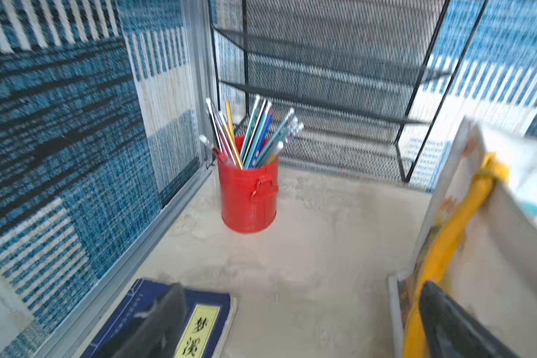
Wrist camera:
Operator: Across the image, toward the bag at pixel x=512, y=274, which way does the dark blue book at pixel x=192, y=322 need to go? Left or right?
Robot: Right
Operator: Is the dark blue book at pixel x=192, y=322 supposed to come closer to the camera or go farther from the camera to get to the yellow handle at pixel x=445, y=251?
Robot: Closer
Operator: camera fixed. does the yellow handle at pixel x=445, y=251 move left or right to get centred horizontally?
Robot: Left
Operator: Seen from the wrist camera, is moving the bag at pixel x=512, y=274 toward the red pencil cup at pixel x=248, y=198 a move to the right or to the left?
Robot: Left
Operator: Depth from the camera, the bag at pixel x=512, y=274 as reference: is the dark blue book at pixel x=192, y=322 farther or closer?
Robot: Farther
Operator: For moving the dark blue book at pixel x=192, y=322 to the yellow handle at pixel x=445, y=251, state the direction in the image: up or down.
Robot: Up
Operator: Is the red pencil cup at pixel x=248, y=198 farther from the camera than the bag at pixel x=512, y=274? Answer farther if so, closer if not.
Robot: Farther
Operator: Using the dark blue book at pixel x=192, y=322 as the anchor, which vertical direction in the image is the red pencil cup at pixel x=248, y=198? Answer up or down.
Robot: Up
